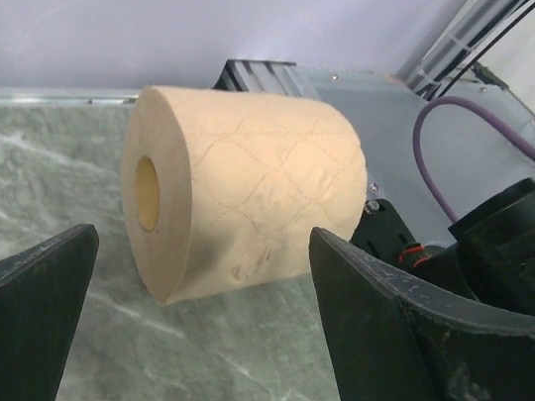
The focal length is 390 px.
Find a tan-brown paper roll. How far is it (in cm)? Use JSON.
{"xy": [232, 175], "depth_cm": 17.5}
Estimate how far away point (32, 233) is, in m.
0.23
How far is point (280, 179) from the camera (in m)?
0.18
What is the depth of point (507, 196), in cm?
20.6
